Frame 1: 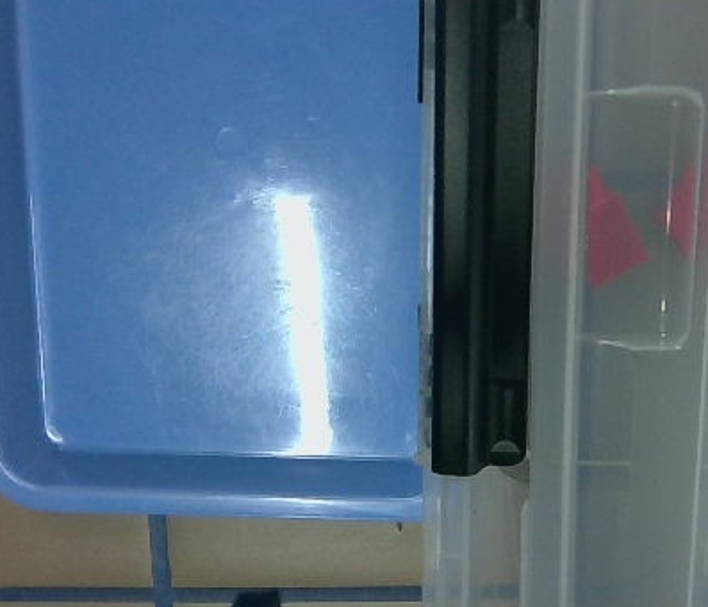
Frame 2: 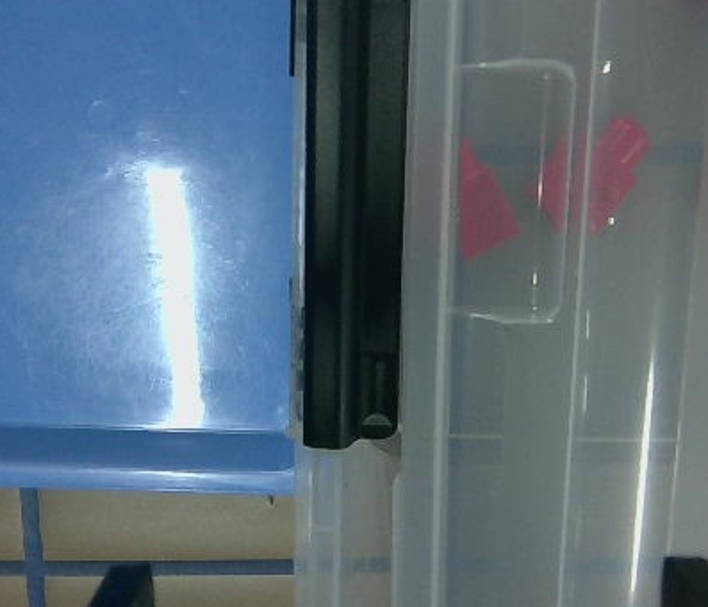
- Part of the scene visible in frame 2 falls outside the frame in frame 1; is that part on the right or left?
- right
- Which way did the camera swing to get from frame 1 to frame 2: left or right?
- right
